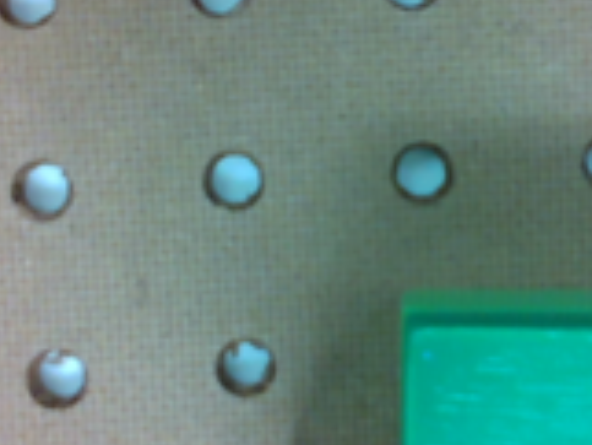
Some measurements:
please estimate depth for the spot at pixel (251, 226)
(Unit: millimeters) 146
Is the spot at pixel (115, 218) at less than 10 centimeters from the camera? No
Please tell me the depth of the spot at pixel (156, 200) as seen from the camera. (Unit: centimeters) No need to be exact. 15
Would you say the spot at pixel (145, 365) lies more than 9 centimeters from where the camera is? Yes
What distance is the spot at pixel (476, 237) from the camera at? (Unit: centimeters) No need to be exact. 14
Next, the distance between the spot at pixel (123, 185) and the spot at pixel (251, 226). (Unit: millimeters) 17
